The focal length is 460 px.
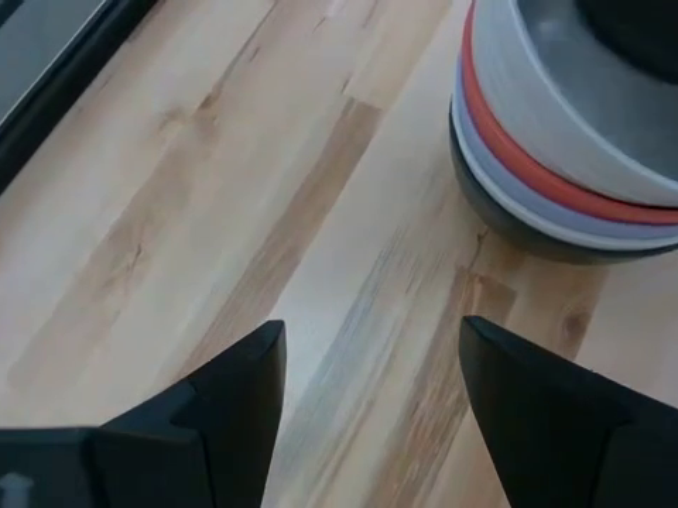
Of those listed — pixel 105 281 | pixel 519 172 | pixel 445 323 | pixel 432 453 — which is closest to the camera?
pixel 519 172

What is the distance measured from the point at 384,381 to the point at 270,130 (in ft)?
0.64

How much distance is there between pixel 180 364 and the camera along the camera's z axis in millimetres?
281

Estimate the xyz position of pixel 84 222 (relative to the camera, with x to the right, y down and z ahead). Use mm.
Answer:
(-181, -23, 318)

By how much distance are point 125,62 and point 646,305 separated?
413 mm

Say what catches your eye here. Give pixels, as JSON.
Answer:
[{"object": "white bowl", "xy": [550, 98]}]

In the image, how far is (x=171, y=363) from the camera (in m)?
0.28

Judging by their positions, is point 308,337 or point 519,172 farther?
point 308,337

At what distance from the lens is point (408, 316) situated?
0.926 feet

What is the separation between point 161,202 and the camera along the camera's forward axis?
0.32 meters

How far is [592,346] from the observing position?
0.885ft

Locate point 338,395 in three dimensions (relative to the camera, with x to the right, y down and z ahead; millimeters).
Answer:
(-1, 84, 269)

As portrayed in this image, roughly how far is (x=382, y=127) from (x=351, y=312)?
0.448 ft

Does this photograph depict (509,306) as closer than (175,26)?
Yes

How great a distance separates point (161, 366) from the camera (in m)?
0.28

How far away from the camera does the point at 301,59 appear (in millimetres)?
355

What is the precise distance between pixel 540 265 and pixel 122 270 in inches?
10.73

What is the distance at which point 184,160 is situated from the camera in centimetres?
33.1
